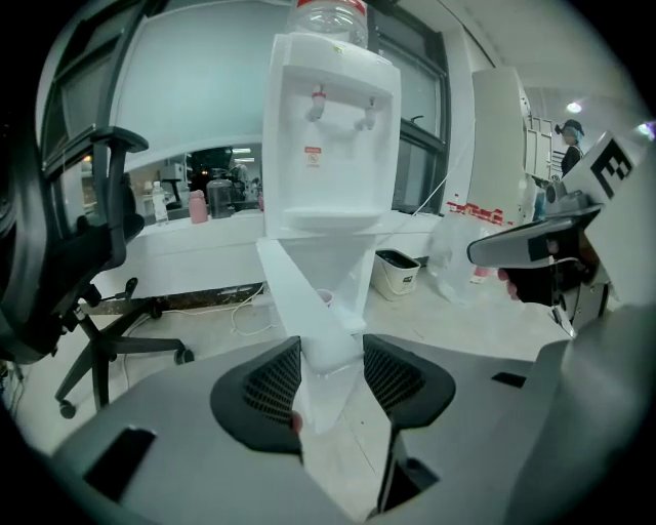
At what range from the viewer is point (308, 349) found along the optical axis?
0.11 m

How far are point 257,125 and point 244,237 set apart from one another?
64.0 centimetres

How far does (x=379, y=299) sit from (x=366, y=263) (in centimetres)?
35.4

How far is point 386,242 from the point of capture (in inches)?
33.16

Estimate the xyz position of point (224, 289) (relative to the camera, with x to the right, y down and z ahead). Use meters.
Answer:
(-0.461, 0.127, 0.614)

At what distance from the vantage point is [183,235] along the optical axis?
46.4 centimetres

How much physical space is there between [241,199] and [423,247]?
1.19 meters

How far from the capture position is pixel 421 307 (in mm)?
683

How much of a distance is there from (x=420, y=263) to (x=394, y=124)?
38.66 inches

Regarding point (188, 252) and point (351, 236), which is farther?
point (188, 252)

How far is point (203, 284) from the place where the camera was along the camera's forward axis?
55.9 centimetres

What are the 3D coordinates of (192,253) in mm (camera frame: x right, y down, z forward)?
(-539, -30, 500)

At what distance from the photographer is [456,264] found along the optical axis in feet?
2.26

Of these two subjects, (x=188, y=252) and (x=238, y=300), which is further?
(x=238, y=300)

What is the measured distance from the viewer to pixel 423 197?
4.481 feet

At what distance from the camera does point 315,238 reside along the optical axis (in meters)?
0.33

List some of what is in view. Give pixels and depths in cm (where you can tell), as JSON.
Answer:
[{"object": "small red label", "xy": [314, 156], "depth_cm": 27.8}, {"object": "clear bottle", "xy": [329, 16]}, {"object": "water dispenser", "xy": [329, 143]}, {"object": "cabinet door", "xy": [306, 303], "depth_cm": 14.2}]

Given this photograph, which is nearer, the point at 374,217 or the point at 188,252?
the point at 374,217
